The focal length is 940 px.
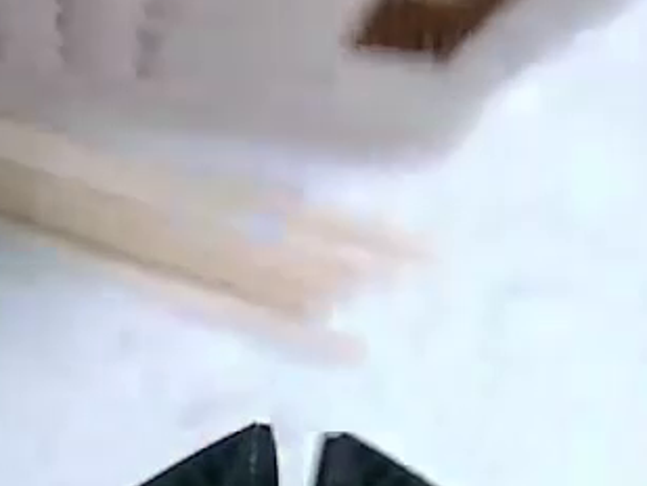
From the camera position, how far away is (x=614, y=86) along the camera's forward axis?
263 mm

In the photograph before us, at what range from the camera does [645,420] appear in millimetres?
245

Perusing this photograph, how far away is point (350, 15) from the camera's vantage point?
16.7 centimetres

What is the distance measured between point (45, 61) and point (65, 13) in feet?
0.090

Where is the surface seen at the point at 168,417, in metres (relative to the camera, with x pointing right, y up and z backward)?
(-0.036, -0.041, -0.219)

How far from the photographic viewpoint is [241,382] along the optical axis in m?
0.224

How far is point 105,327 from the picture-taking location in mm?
221

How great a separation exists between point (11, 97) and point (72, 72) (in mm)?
25

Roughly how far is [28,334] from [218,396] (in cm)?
4.6

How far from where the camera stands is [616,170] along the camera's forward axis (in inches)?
10.13

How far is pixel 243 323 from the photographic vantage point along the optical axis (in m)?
0.228

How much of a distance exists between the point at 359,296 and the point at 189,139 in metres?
0.057

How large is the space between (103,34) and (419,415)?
116 millimetres

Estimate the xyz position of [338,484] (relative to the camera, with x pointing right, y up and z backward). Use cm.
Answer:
(0.2, -3.1, -11.7)

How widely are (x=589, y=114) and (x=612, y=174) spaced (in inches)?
0.70

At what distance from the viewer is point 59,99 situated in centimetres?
22.4

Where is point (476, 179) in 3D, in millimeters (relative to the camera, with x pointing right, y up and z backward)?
(40, 17, -248)

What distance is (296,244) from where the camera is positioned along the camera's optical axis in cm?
23.4
